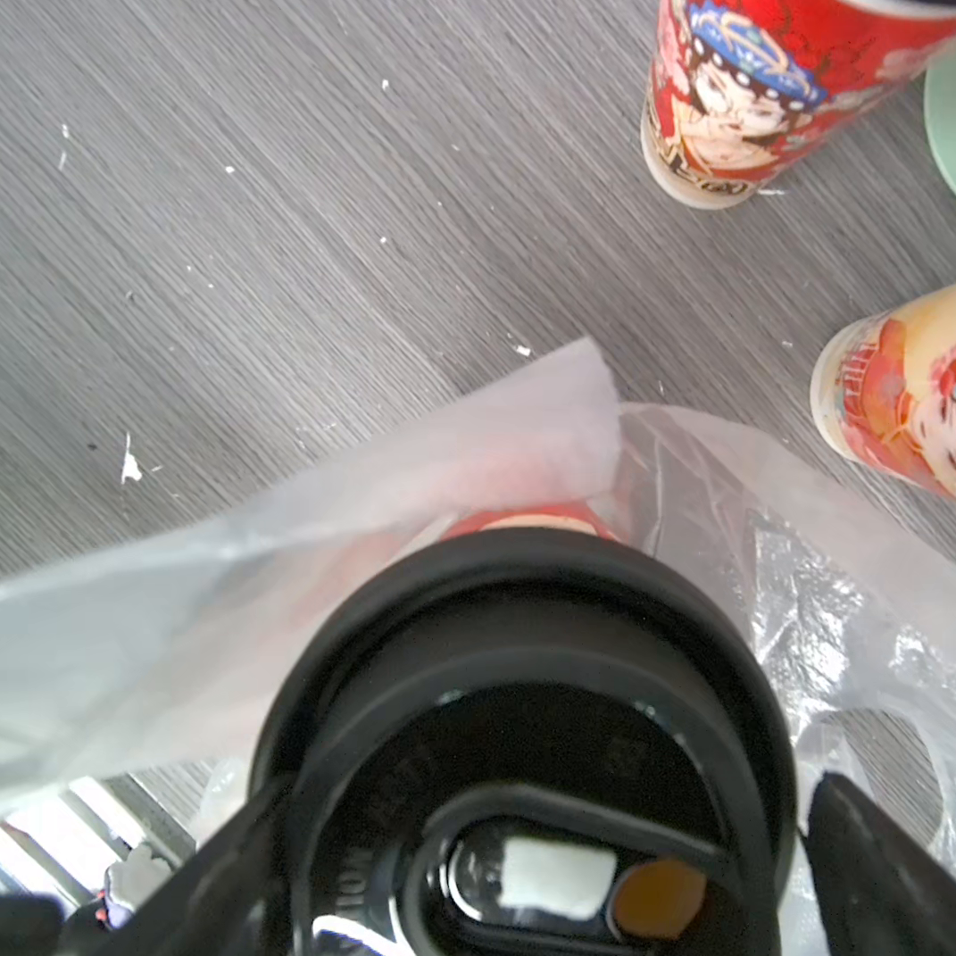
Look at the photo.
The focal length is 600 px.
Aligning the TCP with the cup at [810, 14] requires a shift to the right.
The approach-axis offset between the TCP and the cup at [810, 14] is 6cm.
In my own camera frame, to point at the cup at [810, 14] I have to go up.
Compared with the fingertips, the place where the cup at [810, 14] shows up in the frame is higher.
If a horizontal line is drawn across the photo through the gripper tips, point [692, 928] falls below it.
